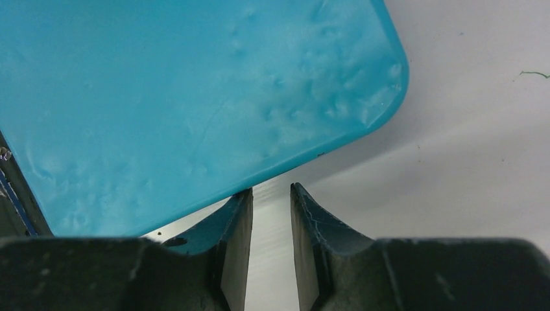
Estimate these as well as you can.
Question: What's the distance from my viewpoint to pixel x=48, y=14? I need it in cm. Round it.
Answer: About 12 cm.

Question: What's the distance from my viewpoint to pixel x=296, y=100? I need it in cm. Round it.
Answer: About 11 cm.

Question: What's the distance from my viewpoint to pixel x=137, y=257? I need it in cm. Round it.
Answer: About 3 cm.

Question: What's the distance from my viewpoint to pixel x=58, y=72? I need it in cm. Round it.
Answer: About 13 cm.

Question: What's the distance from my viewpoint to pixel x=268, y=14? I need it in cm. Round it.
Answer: About 11 cm.

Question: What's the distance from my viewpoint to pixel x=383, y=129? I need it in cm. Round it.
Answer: About 17 cm.

